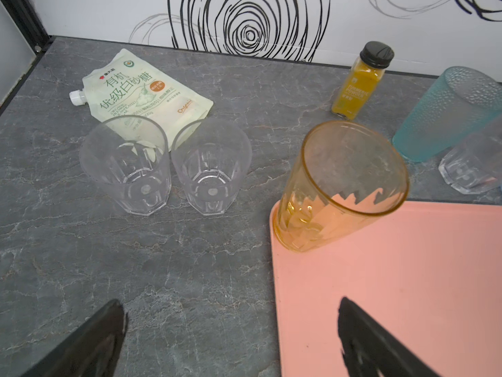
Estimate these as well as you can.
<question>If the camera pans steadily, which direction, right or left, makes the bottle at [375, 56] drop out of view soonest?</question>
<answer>left</answer>
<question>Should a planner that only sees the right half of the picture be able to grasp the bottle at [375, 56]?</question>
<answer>yes</answer>
